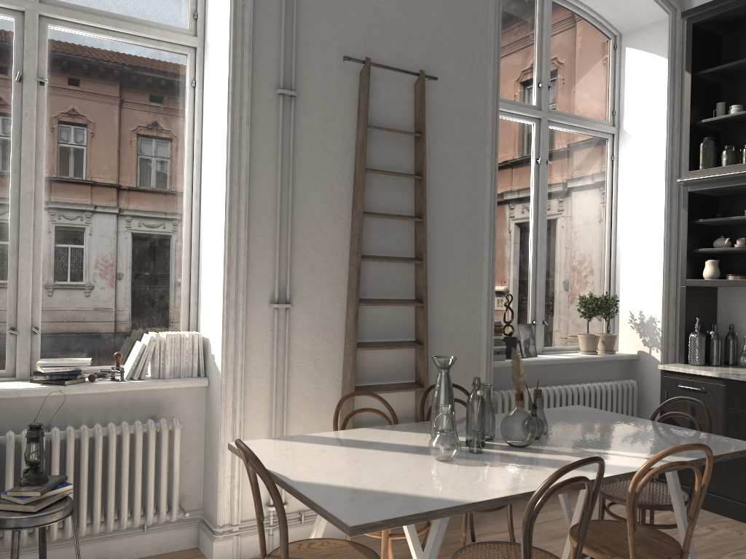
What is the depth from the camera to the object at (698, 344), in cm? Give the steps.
Opposite edges: (697, 317), (696, 365)
Physical span parallel to the image plane ≈ 35.2 cm
Span in the image = √((697 - 696)² + (365 - 317)²) = 48 px
Focal length ≈ 650 px
Depth = focal length × physical span / span in the image = 650 × 35.2 / 48 = 476.7 cm
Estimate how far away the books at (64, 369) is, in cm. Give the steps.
Opposite edges: (36, 370), (86, 368)
Physical span parallel to the image plane ≈ 25.4 cm
Span in the image = √((86 - 36)² + (370 - 368)²) = 50 px
Depth = focal length × physical span / span in the image = 650 × 25.4 / 50 = 330.2 cm
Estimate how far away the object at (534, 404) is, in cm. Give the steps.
Opposite edges: (525, 377), (535, 438)
Physical span parallel to the image plane ≈ 29.1 cm
Span in the image = √((535 - 525)² + (438 - 377)²) = 62 px
Depth = focal length × physical span / span in the image = 650 × 29.1 / 62 = 305.1 cm
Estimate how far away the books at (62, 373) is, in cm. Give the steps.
Opposite edges: (33, 373), (84, 372)
Physical span parallel to the image plane ≈ 26.1 cm
Span in the image = √((84 - 33)² + (373 - 372)²) = 51 px
Depth = focal length × physical span / span in the image = 650 × 26.1 / 51 = 332.6 cm
